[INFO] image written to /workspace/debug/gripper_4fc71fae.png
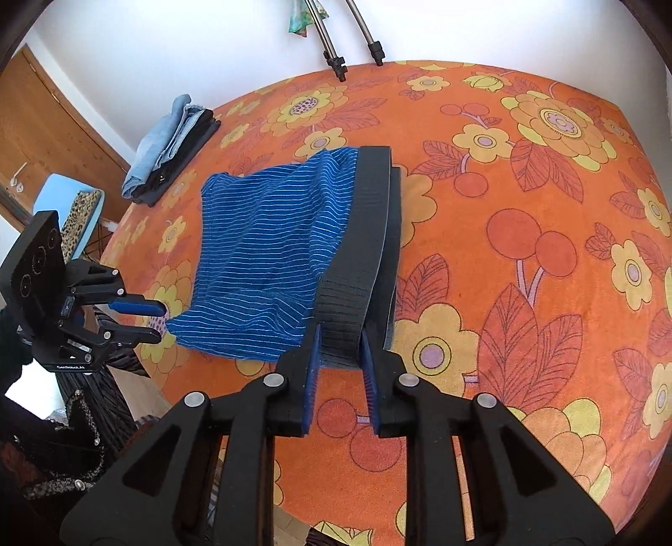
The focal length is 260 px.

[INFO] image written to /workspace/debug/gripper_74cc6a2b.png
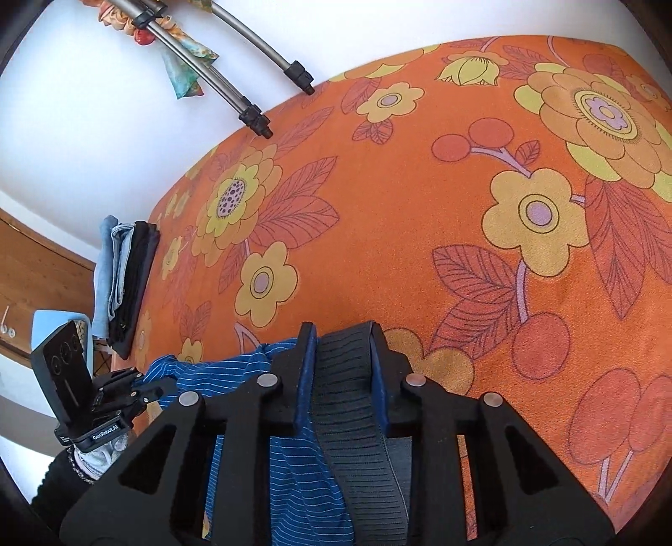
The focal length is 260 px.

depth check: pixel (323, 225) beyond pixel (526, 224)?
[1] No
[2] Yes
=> [2] Yes
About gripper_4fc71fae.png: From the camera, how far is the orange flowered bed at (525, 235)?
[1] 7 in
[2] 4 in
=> [1] 7 in
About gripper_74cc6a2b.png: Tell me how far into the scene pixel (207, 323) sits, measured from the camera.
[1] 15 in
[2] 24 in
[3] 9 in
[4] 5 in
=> [3] 9 in
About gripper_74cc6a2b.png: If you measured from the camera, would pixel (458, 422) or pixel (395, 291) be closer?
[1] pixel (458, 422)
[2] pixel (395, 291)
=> [1] pixel (458, 422)
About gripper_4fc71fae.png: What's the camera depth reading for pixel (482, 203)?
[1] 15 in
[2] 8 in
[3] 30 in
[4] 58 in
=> [2] 8 in
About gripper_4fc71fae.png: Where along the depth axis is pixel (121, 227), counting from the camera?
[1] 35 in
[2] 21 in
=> [2] 21 in
